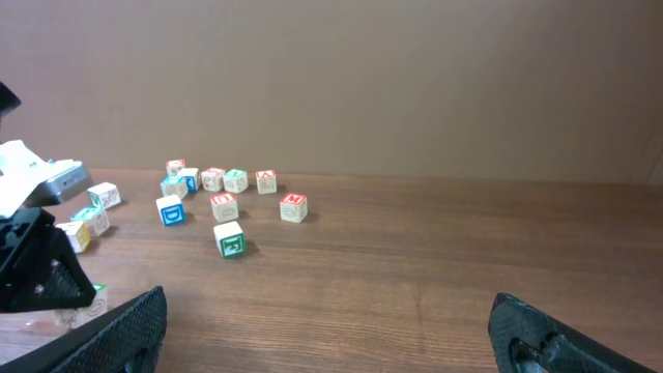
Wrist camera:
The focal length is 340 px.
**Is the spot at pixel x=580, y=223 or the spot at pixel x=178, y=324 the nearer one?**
The spot at pixel x=178, y=324.

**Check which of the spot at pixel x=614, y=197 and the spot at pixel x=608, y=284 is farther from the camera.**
The spot at pixel x=614, y=197.

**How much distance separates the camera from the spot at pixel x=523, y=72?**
0.533 meters.

